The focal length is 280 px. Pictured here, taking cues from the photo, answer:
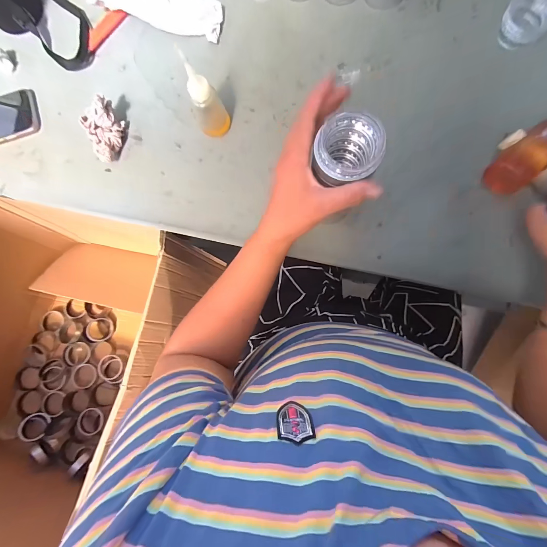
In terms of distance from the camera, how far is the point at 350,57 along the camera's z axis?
18.11 inches

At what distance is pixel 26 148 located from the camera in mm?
490

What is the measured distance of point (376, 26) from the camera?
45.9cm

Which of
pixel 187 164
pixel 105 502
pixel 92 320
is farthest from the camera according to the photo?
pixel 92 320

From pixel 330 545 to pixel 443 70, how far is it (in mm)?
598

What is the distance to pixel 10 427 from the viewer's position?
834 millimetres

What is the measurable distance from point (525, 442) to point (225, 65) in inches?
24.72

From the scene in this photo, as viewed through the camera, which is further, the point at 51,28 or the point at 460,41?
the point at 51,28

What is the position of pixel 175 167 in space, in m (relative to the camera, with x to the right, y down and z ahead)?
(-0.167, -0.181, 0.474)

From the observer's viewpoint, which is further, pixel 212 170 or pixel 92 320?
pixel 92 320

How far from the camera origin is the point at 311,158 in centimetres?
27.5

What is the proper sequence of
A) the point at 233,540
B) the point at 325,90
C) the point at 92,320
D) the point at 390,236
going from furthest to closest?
the point at 92,320, the point at 390,236, the point at 325,90, the point at 233,540

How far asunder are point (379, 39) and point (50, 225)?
980 mm

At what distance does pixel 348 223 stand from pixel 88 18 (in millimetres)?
595

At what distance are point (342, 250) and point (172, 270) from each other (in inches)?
13.18

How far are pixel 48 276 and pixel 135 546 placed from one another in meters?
0.981

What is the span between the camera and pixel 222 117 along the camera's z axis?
17.53 inches

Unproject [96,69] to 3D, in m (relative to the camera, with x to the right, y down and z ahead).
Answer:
(-0.316, -0.365, 0.497)

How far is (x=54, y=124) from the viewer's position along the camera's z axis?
1.639ft

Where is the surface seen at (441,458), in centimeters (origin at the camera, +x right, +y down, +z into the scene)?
(13.4, 14.8, 22.3)

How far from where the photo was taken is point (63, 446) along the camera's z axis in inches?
30.19

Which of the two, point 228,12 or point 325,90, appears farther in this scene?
point 228,12

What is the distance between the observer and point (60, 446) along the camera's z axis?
2.498 ft
